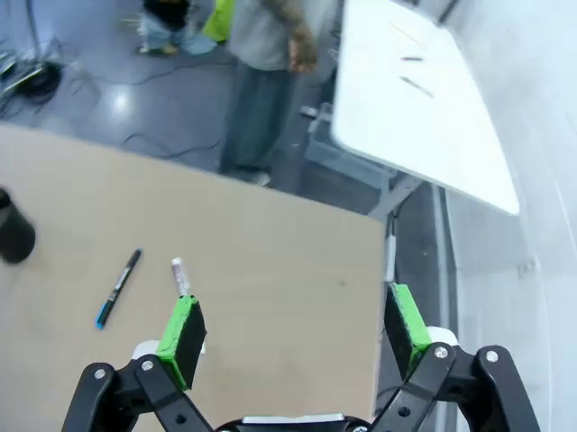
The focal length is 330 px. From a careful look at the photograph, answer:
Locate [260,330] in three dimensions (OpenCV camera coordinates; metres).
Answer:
(-0.042, 0.157, 0.456)

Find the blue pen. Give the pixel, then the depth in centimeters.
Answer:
(116,288), 41.7 centimeters

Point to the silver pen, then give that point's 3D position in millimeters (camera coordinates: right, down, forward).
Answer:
[179,273], at (-161, 74, 461)

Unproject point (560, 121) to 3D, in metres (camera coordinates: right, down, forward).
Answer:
(1.200, -0.451, 1.038)

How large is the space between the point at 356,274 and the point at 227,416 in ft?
1.002

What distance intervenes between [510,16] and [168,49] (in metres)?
2.238

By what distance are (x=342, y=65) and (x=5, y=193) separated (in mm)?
837

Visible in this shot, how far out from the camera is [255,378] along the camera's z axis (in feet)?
1.387

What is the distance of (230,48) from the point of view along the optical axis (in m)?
0.896

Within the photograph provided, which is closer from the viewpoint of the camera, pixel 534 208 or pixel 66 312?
pixel 66 312

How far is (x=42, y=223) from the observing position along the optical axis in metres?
0.428

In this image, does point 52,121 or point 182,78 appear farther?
point 182,78

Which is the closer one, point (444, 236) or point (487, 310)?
point (487, 310)

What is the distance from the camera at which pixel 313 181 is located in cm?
175.4

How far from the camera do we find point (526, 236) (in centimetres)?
117.6

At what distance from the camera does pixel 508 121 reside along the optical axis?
139.2 centimetres

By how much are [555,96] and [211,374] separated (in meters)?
1.683

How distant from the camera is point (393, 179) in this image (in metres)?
1.789

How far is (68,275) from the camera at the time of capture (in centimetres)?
40.8
